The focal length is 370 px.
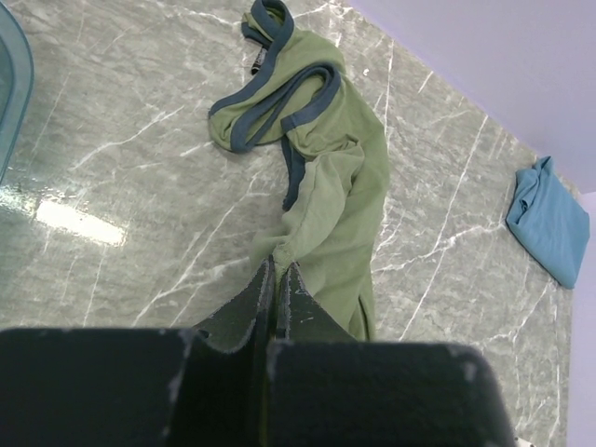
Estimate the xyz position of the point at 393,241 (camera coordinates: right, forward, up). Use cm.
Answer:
(13.7, 51.8, -2.2)

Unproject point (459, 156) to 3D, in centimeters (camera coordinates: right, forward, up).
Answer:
(27.8, 61.8, 11.8)

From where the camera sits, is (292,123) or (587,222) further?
(587,222)

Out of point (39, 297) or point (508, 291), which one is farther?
point (508, 291)

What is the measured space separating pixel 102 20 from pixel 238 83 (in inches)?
5.97

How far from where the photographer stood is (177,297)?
0.369 m

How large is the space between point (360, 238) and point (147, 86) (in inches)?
11.29

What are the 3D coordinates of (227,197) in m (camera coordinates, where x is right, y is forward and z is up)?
(-0.077, 0.410, 0.031)

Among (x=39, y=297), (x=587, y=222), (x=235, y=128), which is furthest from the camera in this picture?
(x=587, y=222)

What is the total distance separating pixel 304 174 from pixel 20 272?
28.8 cm

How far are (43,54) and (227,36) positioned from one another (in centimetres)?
19.6

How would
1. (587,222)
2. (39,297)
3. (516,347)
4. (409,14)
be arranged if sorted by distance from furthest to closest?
(587,222), (516,347), (409,14), (39,297)

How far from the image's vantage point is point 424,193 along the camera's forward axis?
563 millimetres

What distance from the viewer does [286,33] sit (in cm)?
44.0

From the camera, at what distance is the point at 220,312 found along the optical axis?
0.090 m

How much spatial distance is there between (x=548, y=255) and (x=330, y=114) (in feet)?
1.699

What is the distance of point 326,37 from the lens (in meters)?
0.514

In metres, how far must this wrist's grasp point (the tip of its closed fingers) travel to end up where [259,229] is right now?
0.275

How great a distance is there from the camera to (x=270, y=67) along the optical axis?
1.445 ft

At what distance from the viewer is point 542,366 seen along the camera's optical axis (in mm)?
649

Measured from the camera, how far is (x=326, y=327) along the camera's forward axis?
0.273 feet

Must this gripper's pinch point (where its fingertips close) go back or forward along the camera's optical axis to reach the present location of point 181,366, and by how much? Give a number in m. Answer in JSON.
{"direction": "back", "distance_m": 0.115}

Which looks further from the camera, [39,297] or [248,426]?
[39,297]

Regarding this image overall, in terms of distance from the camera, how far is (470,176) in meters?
0.626

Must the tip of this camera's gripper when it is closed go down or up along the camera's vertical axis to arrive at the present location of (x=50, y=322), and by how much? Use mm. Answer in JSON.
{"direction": "down", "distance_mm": 67}

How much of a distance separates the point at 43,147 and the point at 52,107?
4.0 centimetres

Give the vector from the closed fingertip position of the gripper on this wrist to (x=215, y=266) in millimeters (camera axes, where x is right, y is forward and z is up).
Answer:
(-81, 243, -26)
